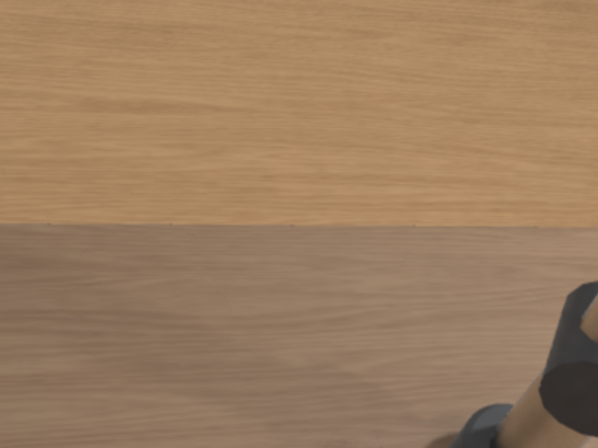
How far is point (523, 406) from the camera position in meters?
0.582

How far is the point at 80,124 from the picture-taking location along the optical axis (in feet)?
5.295

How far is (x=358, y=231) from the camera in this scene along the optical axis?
2.477 feet

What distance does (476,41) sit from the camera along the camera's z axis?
2.046m

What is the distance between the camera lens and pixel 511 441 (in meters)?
0.593

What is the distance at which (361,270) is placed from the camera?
73.0 cm

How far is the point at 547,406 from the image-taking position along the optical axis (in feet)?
1.776
